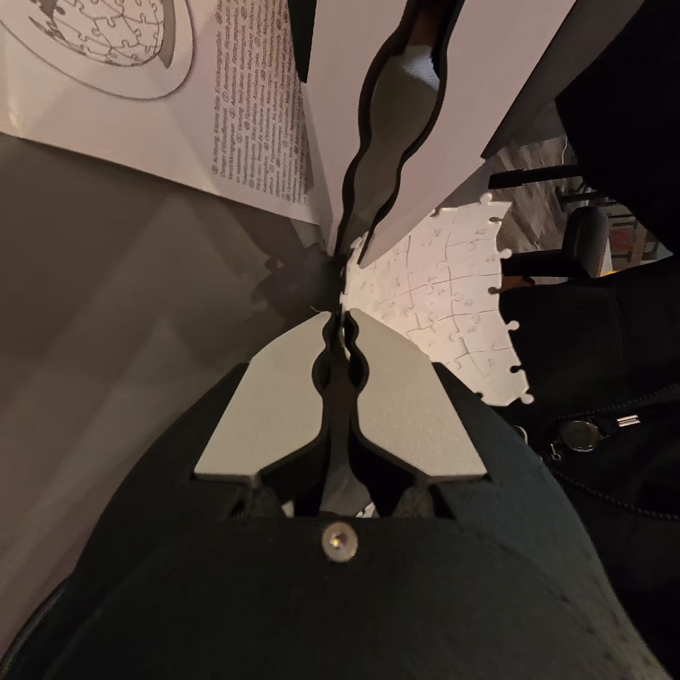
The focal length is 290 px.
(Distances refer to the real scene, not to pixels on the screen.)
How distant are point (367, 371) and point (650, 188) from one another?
0.374 metres

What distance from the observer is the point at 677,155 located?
24.5cm

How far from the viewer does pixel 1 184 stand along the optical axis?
0.251 ft

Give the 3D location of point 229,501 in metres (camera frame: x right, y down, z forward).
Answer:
(-0.022, 0.032, 0.059)

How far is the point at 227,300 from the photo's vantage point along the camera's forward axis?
12.3 centimetres

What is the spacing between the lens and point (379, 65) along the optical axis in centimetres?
9.3

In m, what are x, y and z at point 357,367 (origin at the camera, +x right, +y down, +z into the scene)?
(0.006, 0.009, 0.099)

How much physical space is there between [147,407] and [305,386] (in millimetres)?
66

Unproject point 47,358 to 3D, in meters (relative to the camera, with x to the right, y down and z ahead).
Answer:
(-0.087, 0.006, 0.088)

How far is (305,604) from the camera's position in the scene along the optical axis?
0.140ft

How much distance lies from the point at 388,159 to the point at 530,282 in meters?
0.375

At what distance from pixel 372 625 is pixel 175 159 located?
0.133 m

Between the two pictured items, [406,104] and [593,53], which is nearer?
[593,53]

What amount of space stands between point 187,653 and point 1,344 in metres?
0.093

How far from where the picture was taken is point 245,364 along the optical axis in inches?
3.70

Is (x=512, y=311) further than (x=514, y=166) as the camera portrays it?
No

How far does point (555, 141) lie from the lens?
9.419 ft

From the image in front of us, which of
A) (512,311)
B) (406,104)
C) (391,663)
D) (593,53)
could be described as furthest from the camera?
(512,311)

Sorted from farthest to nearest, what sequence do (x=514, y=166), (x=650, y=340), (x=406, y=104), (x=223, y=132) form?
(x=514, y=166), (x=650, y=340), (x=406, y=104), (x=223, y=132)

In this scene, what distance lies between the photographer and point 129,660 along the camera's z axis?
0.038m

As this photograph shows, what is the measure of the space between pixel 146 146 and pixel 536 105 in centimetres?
12.0

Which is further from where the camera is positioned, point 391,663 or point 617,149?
point 617,149

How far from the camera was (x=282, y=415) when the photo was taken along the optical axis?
77 millimetres
